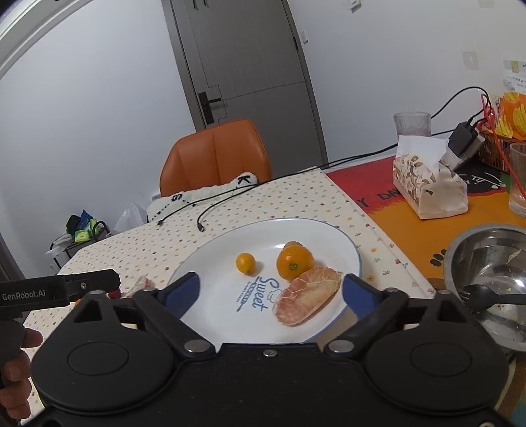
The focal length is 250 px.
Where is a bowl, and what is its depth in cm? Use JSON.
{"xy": [475, 266], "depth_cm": 17.1}
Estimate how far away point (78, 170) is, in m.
1.52
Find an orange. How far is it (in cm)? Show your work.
Pixel: (295, 260)
Edge pixels: (277, 270), (309, 251)
Size in the image = √((309 - 277)² + (270 - 251)²) = 37 px
True size ≈ 3.8 cm
Depth = focal length · true size / size in the image = 250 · 3.8 / 37 = 25.7 cm
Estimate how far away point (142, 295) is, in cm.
8.0
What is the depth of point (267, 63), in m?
1.50
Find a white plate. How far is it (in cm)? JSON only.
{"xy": [220, 316], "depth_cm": 24.1}
